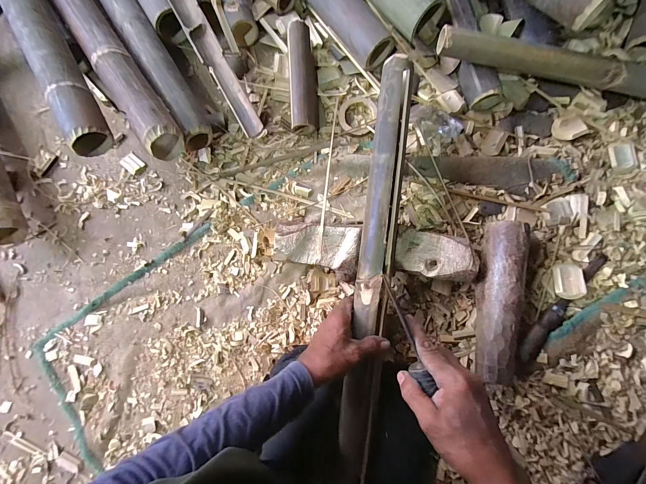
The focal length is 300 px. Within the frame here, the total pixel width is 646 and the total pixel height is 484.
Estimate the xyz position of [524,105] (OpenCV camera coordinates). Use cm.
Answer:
(37.4, -25.3, 55.4)

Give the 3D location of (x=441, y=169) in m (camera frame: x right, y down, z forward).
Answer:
(0.210, -0.128, 0.528)

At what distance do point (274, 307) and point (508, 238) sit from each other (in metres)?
0.399

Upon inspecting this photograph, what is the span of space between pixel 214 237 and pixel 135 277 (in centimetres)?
16.0

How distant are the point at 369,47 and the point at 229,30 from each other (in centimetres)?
25.9

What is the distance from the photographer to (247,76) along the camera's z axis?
1.932 feet

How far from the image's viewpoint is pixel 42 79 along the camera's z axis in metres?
0.451

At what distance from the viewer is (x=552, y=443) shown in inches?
18.71

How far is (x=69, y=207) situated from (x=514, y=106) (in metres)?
0.852

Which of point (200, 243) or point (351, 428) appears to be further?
point (200, 243)

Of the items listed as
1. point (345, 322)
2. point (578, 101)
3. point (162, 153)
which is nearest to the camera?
point (345, 322)

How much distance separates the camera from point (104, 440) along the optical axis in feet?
1.640

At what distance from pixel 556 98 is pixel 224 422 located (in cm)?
73.4

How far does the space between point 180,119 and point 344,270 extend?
0.378m

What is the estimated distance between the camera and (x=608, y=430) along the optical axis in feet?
1.557

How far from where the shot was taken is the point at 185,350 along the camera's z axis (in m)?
0.523

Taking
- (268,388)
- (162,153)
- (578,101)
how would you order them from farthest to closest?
(578,101) > (162,153) > (268,388)

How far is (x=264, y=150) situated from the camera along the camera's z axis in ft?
1.867

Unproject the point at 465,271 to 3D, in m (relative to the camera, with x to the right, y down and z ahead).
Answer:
(0.224, 0.046, 0.469)

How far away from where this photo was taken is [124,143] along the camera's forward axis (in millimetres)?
587

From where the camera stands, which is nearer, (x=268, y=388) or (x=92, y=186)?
(x=268, y=388)

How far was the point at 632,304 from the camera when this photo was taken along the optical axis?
49.2 cm

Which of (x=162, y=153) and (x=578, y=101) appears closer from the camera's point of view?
(x=162, y=153)
